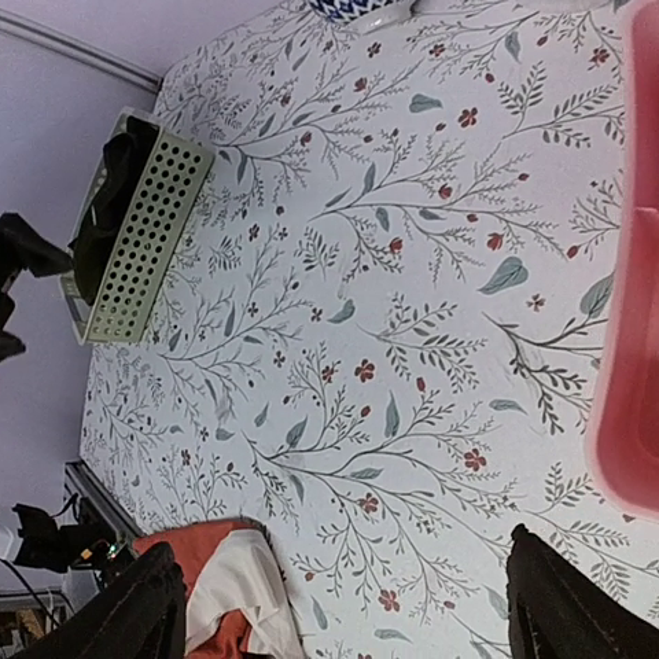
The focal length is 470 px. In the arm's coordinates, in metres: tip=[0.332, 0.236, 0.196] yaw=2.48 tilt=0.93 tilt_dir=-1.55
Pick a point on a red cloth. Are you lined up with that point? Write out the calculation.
Red cloth: pixel (194, 542)
Spot straight below the gripper: (564, 473)
Gap right in the picture ≈ -0.361 m
Gap up in the picture ≈ -0.087 m
Picture right, in the arm's axes = (cos(yaw), sin(yaw)) = (cos(2.48), sin(2.48)) = (-0.789, 0.614)
Picture up, in the arm's axes = (-sin(yaw), cos(yaw)) = (-0.614, -0.789)
Move = gap right × picture right + gap up × picture up = -0.361 × (-0.789, 0.614) + (-0.087) × (-0.614, -0.789) = (0.338, -0.153) m
Goal = tip + move = (0.332, 0.236) + (0.338, -0.153) = (0.670, 0.083) m
Distance to move = √(0.338² + (-0.153)²) = 0.371 m
Lined up (within 0.02 m)? 0.371 ≥ 0.02, so no
